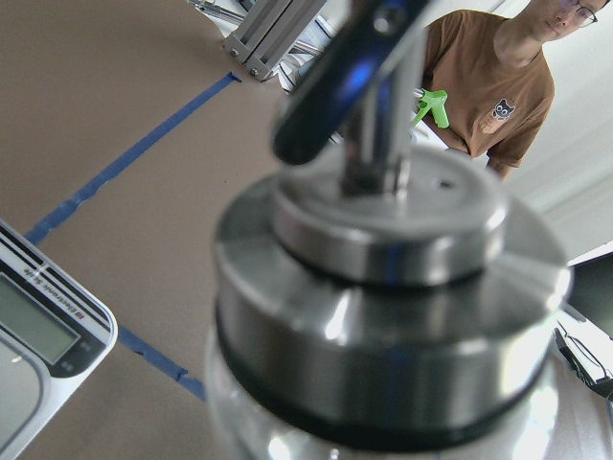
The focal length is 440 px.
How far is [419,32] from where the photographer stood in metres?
0.121

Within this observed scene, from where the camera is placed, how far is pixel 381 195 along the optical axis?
0.520 feet

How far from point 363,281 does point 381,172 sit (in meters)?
0.038

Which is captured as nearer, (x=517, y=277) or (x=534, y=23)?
(x=517, y=277)

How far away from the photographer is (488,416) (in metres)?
0.156

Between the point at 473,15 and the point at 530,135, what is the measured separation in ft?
1.403

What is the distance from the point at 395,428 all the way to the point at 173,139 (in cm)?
34.2

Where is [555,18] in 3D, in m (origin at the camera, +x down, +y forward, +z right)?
(-0.582, 1.224, 0.686)

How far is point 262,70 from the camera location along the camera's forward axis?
548mm

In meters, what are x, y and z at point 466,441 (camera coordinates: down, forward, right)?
(0.073, 0.152, 0.055)

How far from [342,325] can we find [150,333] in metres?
0.203

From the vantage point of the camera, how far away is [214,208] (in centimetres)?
39.7

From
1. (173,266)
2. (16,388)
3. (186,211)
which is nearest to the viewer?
(16,388)

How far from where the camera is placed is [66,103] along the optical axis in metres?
0.350

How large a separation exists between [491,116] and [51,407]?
4.817 feet

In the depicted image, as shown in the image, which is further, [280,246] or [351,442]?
[280,246]

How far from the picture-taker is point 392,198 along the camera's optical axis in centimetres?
15.9

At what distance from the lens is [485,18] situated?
4.438ft

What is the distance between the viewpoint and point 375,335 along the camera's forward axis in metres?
0.133

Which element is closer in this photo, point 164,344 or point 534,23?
point 164,344

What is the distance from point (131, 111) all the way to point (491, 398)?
363mm

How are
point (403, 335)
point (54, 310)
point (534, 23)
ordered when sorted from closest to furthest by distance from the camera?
point (403, 335), point (54, 310), point (534, 23)

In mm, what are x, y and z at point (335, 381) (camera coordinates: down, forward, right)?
(47, 135, 9)
